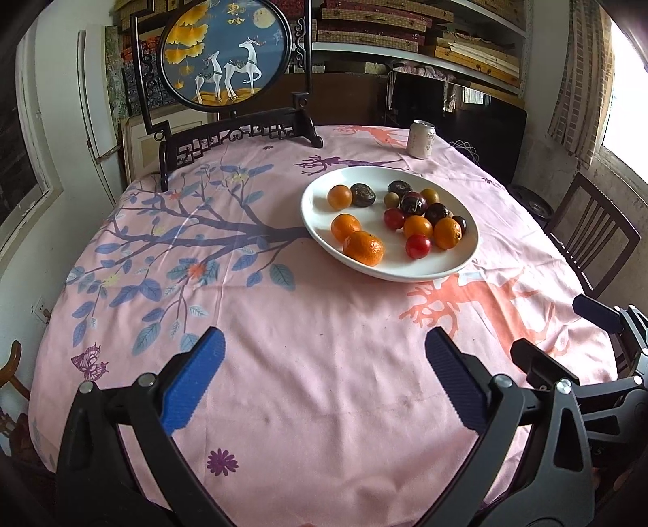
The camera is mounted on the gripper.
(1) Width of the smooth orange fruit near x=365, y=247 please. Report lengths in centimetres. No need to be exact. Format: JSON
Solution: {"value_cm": 4}
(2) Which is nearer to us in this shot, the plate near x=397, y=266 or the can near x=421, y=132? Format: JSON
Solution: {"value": "plate"}
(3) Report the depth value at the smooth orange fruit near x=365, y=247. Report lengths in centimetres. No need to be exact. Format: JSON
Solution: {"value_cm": 26}
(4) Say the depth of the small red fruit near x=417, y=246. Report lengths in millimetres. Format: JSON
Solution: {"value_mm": 289}
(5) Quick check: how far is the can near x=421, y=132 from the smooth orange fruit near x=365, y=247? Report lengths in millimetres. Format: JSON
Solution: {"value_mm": 423}
